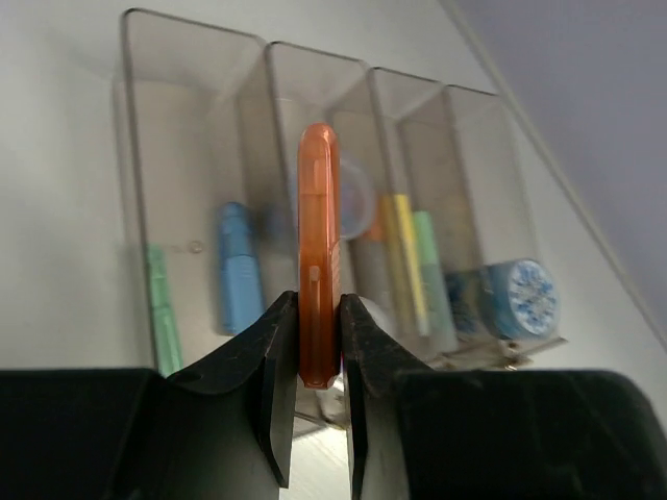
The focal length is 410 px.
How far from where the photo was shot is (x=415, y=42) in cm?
41.4

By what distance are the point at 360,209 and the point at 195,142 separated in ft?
0.38

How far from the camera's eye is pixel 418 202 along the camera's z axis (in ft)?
1.13

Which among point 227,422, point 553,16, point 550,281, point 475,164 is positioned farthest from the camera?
point 553,16

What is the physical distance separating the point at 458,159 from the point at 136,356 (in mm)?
260

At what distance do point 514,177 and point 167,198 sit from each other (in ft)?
0.93

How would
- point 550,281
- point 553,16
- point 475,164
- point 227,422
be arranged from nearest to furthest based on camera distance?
point 227,422, point 550,281, point 475,164, point 553,16

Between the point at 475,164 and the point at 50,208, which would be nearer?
the point at 50,208

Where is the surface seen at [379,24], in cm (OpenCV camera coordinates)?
(4.2, -22.4, 39.1)

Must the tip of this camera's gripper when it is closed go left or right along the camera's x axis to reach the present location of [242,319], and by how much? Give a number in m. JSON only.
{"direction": "left", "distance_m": 0.048}

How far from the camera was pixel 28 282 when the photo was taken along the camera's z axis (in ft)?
0.67

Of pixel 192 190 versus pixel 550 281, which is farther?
pixel 550 281

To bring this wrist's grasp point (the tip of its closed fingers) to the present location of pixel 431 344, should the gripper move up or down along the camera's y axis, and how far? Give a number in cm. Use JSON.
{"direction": "down", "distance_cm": 5.5}

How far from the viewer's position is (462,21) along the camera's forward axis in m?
0.48

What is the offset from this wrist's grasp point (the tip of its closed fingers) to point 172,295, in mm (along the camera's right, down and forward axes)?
(-90, 7, 89)

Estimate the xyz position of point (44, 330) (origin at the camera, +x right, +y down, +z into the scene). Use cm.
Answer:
(-14.8, 3.8, 20.5)

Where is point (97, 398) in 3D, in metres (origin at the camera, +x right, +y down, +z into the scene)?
(-0.019, 0.012, 0.033)

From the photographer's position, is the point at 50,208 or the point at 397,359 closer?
the point at 397,359

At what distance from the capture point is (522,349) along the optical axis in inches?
12.56

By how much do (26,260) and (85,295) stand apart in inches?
1.27

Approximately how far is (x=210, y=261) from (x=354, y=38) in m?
0.25

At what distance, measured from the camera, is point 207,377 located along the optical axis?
0.241ft

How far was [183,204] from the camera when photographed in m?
0.25

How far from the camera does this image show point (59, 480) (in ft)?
0.10

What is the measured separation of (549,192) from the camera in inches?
19.73

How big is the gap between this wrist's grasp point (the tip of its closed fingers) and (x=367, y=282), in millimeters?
152

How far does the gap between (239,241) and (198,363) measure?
176 millimetres
